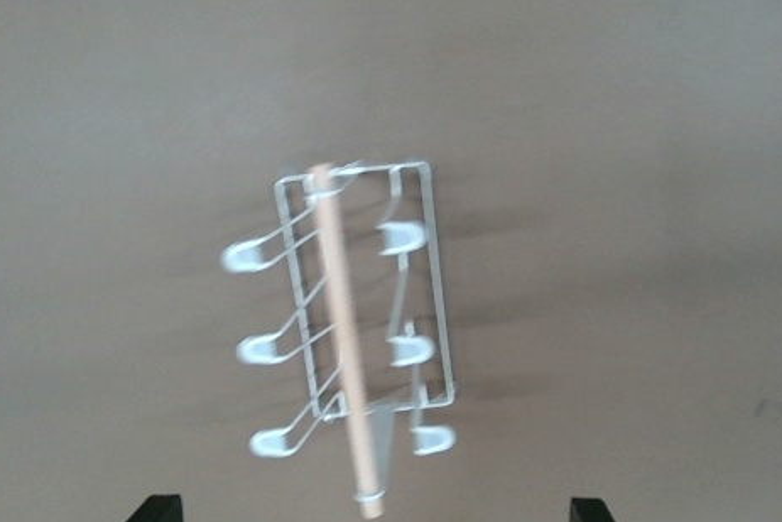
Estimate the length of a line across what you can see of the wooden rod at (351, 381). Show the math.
Real size: about 24.6 cm
Endpoints: (319, 166), (372, 517)
Apparent size = sqrt((372 - 319)^2 + (517 - 166)^2) = 355 px
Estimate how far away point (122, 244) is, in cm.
60.4
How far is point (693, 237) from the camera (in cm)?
59.3
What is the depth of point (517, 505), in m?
0.66
